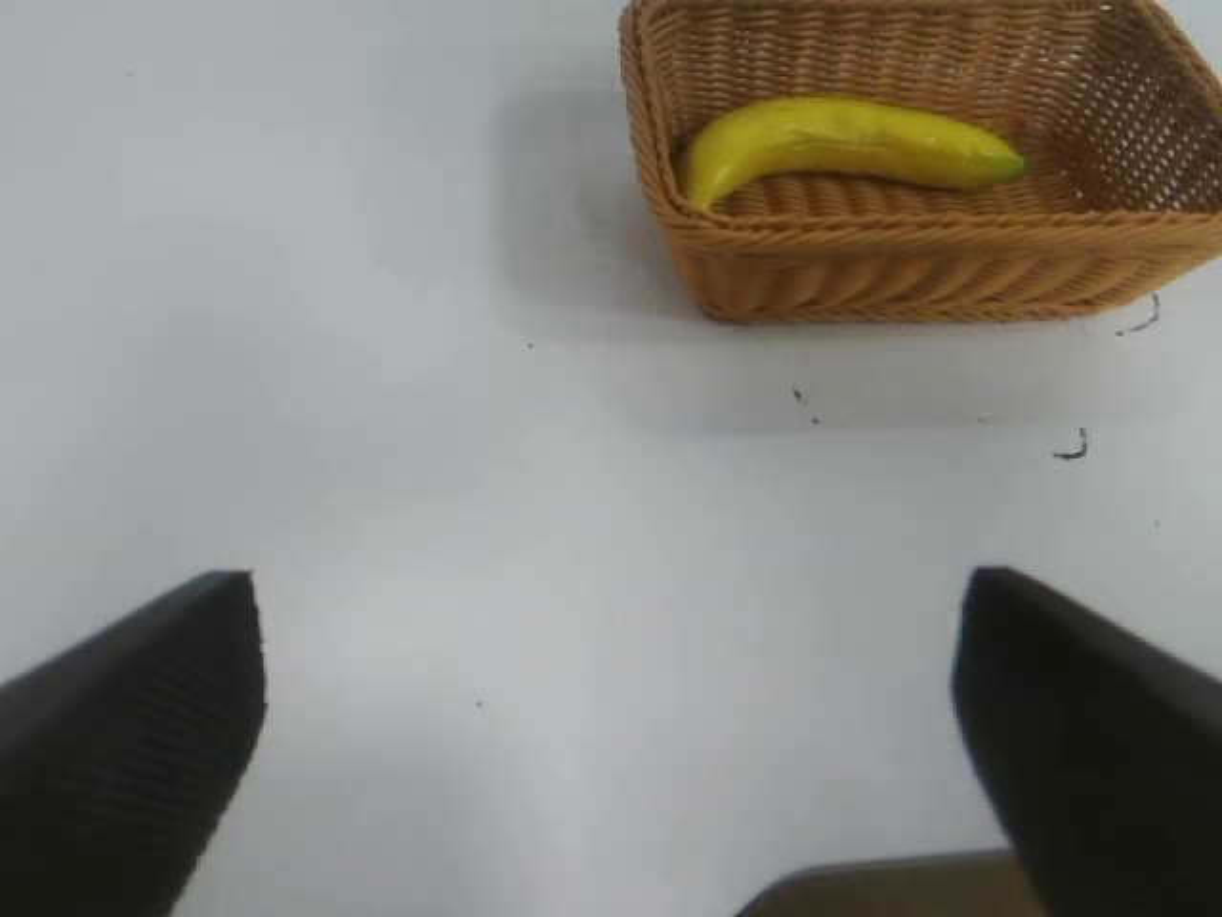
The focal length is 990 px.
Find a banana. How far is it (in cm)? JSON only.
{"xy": [804, 132], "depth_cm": 45.1}
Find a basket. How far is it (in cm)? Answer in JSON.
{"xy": [1096, 86], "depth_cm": 48.0}
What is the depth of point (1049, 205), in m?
0.48
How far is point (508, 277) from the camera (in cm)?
44.3
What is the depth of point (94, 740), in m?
0.09
